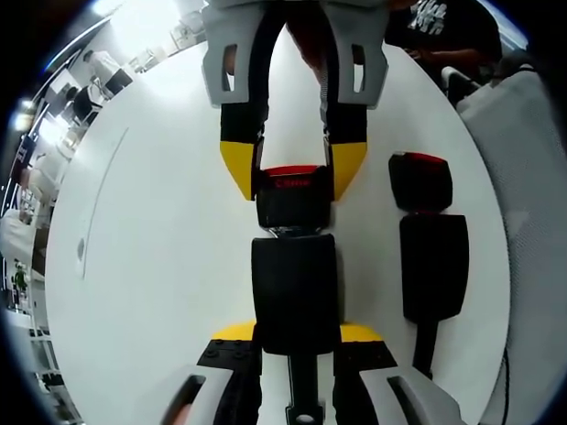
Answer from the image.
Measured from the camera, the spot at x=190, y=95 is 24cm away.
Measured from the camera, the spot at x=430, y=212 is 12cm away.
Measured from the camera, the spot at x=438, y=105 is 17cm away.
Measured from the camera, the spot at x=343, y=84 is 8cm away.
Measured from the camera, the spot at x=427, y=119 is 16cm away.
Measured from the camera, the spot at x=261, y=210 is 13cm away.
